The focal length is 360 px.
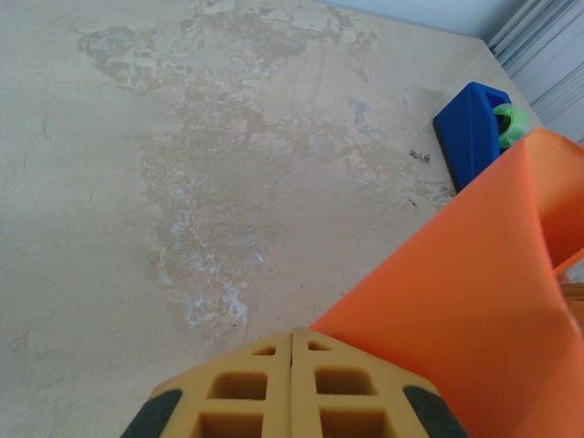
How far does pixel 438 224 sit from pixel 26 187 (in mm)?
260

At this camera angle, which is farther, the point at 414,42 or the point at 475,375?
the point at 414,42

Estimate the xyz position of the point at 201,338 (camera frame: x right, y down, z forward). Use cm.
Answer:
(-5.6, 7.8, 22.9)

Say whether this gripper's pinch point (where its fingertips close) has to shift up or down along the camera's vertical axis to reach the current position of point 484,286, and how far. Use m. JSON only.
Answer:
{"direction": "up", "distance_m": 0.021}

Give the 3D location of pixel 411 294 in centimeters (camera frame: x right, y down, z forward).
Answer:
(2.7, 1.7, 7.7)

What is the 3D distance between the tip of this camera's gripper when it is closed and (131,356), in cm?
15.7

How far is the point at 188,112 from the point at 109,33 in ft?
0.362

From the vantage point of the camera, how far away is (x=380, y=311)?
0.269 feet

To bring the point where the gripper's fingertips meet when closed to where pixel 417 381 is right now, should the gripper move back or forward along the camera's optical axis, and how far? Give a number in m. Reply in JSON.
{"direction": "back", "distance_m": 0.029}

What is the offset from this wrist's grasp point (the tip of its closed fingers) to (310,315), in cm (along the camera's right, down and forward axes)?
(1.6, 3.9, 17.1)

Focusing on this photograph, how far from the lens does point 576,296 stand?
0.123m

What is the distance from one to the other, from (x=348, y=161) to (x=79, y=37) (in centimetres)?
27.1

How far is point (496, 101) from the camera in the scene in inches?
16.22

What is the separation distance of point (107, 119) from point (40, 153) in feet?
0.185

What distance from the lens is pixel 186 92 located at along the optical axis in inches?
12.87

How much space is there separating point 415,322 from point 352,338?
1.7cm

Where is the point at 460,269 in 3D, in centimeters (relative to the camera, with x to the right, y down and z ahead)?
(3.5, 1.1, 7.2)

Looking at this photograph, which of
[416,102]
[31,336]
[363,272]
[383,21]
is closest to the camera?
[31,336]

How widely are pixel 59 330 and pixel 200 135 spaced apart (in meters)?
0.181

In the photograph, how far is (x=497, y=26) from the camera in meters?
0.697

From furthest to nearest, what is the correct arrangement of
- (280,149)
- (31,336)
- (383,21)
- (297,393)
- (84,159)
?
(383,21) → (280,149) → (84,159) → (31,336) → (297,393)

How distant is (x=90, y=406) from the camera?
19.1 cm

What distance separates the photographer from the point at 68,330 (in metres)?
0.204

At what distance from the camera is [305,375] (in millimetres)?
68

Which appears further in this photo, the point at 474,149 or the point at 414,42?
the point at 414,42

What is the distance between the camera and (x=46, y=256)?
8.62 inches
